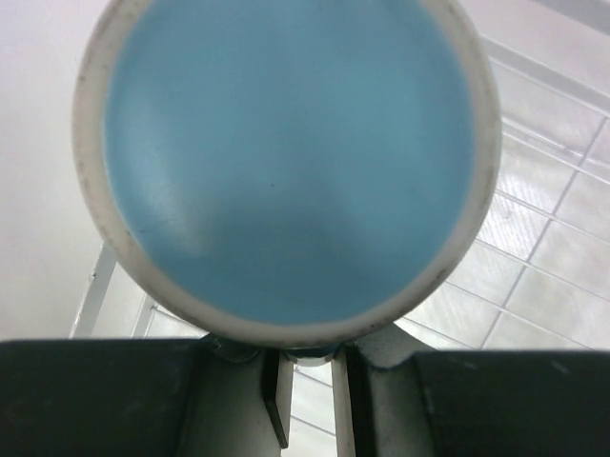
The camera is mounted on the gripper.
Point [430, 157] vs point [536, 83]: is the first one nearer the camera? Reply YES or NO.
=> YES.
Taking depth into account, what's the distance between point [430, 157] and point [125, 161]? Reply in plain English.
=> Between point [430, 157] and point [125, 161], the distance is 5.8 cm.
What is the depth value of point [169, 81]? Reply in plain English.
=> The depth at point [169, 81] is 6.9 cm.
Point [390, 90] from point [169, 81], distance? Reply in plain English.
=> The distance from point [390, 90] to point [169, 81] is 4.1 cm.
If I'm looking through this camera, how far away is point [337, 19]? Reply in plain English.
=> In camera coordinates, point [337, 19] has a depth of 6.7 cm.
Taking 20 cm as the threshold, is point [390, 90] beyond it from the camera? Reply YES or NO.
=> NO.
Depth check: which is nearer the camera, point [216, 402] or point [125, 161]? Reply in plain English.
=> For point [216, 402] versus point [125, 161], closer to the camera is point [216, 402].
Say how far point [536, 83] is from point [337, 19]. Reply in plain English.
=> In the real scene, point [536, 83] and point [337, 19] are separated by 19.6 cm, point to point.
